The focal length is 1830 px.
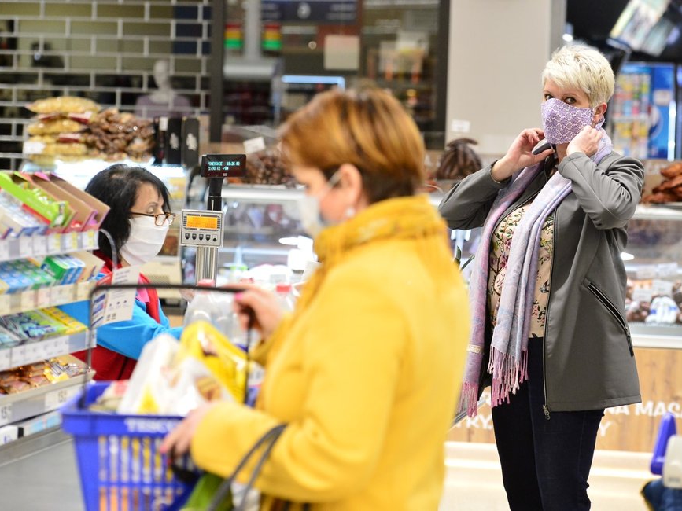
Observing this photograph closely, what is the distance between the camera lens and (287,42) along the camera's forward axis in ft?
47.0

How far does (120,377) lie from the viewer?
592 centimetres

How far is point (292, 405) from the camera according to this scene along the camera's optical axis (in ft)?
9.44

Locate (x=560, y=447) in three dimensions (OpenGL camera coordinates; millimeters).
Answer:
(630, -552, -5253)

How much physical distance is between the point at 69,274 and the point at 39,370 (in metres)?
0.29

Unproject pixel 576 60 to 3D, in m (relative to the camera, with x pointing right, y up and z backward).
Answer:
(0.70, 0.58, -5.46)

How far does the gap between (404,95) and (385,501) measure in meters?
10.7

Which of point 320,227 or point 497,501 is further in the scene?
point 497,501

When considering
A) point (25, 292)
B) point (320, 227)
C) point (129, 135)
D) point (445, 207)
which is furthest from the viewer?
point (129, 135)

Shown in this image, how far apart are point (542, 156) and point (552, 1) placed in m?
6.28

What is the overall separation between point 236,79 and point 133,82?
0.84m

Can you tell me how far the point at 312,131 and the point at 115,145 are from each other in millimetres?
7200

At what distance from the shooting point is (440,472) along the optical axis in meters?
3.17

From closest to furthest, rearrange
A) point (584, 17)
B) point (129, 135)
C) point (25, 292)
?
1. point (25, 292)
2. point (129, 135)
3. point (584, 17)

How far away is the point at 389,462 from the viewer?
2878 millimetres

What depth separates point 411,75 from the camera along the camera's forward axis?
13535 millimetres

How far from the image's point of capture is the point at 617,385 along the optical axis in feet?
17.3

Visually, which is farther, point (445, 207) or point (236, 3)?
point (236, 3)

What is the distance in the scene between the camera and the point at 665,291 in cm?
963

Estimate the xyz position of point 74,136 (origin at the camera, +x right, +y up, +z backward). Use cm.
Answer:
(-145, 65, -998)

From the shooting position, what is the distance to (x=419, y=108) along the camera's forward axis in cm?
1330

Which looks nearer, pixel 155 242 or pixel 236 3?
pixel 155 242

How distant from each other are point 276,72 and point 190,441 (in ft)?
37.9
